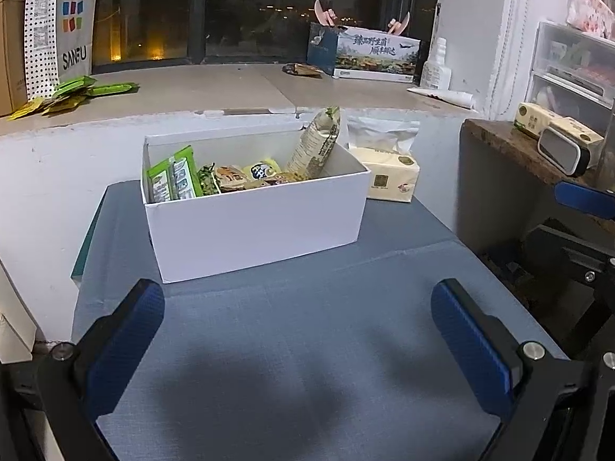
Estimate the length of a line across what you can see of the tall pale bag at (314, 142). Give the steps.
Actual size ≈ 5.3 cm
Edge pixels: (300, 136), (332, 151)
Apparent size = √((332 − 300)² + (151 − 136)²) = 35 px
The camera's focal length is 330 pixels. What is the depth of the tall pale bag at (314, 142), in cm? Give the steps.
Distance = focal length × actual size / apparent size = 330 × 5.3 / 35 = 50.0 cm
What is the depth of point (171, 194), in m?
0.381
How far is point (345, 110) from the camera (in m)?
0.640
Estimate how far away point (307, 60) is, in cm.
106.5
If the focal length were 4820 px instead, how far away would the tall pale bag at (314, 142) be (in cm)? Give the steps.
Distance = focal length × actual size / apparent size = 4820 × 5.3 / 35 = 729.9 cm
